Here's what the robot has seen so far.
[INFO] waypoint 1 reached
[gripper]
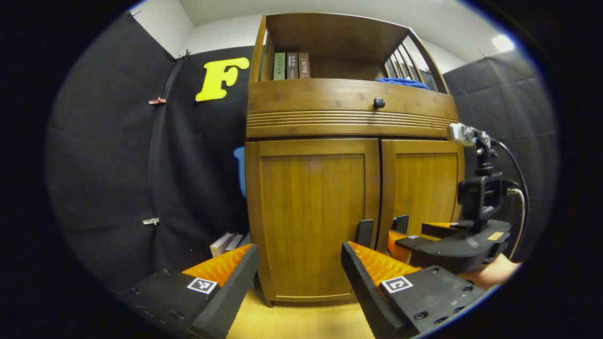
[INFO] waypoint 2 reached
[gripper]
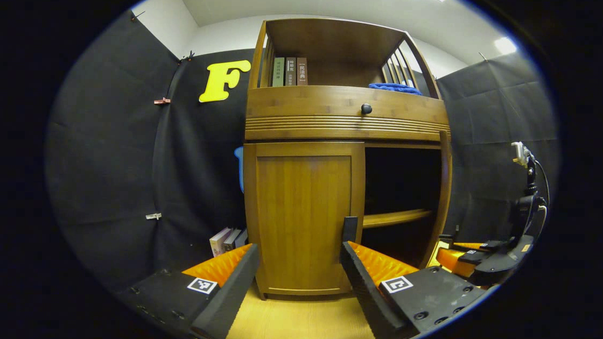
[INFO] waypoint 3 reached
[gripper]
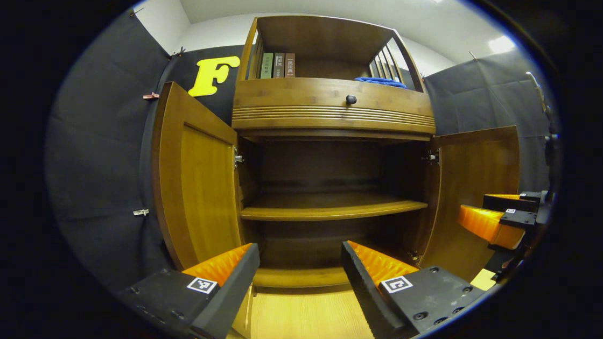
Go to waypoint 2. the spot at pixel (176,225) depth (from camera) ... 0.27 m
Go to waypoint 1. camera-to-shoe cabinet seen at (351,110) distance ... 0.11 m
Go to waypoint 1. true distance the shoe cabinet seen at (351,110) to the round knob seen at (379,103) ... 0.02 m
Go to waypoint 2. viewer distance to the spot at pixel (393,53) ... 0.20 m
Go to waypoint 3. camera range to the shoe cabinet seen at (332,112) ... 0.36 m
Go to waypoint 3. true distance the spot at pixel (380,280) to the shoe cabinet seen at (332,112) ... 0.36 m
